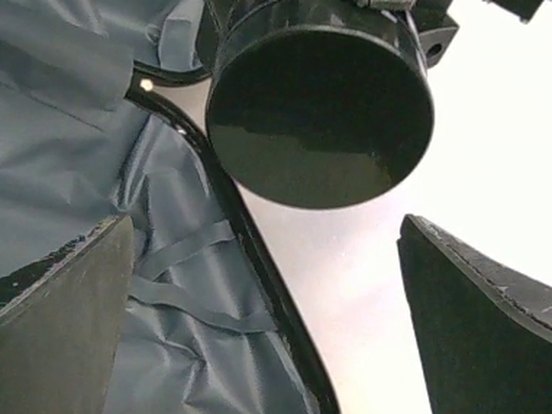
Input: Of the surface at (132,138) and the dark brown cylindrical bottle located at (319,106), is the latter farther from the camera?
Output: no
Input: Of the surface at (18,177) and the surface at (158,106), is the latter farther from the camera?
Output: yes
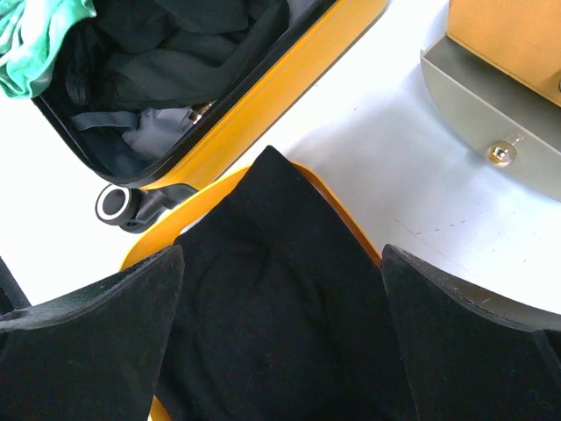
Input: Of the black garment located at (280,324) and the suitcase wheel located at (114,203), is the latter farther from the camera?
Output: yes
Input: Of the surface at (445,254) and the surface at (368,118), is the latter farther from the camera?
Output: yes
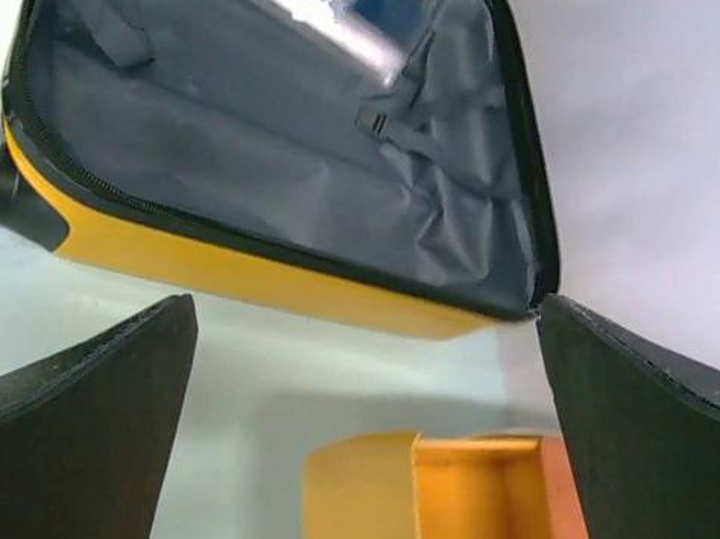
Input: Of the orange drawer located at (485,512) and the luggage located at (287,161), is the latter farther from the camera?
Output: yes
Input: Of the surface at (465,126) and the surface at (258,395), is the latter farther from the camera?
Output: no
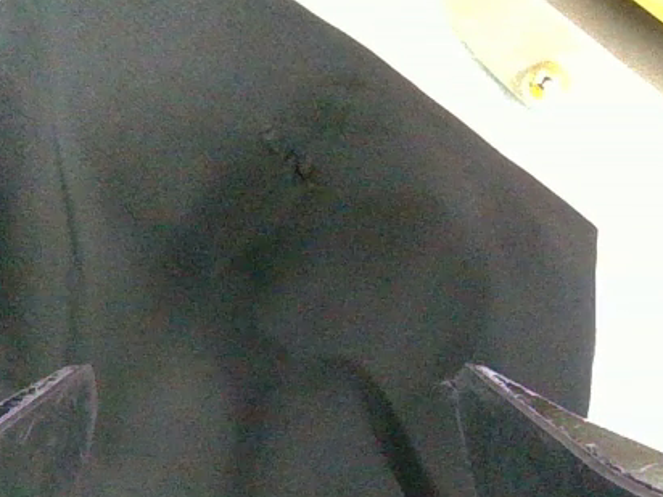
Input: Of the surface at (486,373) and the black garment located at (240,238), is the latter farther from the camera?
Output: yes
